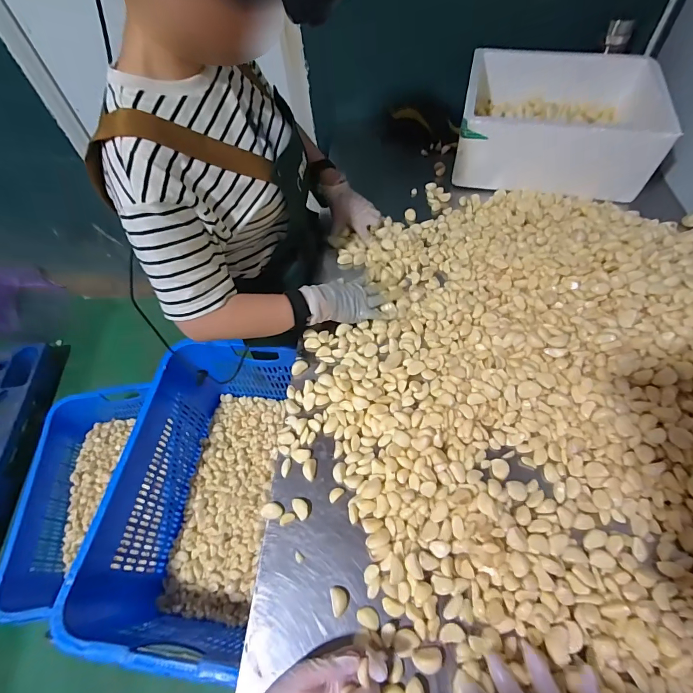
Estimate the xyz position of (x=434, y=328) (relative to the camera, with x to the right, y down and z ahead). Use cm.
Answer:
(15.8, -3.3, 67.1)

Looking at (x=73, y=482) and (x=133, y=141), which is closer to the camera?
(x=133, y=141)

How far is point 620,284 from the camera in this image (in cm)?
58.5

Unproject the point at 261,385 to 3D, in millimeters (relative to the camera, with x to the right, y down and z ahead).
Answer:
(-237, 109, 1054)

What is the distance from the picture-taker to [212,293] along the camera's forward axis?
56.2cm

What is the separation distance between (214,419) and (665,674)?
99.2 centimetres

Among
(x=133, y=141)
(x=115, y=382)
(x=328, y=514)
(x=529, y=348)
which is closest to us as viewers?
(x=133, y=141)

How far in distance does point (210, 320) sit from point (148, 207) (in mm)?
171

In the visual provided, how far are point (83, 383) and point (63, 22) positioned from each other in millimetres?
1301

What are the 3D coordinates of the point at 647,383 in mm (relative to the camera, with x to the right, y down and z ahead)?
(426, 51, 533)

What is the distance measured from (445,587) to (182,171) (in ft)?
2.056

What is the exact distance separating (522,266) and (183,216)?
0.580 metres

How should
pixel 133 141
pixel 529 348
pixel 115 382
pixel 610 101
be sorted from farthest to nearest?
1. pixel 115 382
2. pixel 610 101
3. pixel 529 348
4. pixel 133 141

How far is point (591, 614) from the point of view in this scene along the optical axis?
1.430 feet

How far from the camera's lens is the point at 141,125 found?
0.464 metres

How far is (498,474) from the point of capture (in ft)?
1.775

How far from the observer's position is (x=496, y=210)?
837 millimetres

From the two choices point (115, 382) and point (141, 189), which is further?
point (115, 382)

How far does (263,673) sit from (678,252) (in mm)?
835

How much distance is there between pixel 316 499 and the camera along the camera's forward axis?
0.541m

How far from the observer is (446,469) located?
0.546m

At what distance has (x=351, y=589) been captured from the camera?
0.484 meters

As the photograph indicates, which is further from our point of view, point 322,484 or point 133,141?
point 322,484
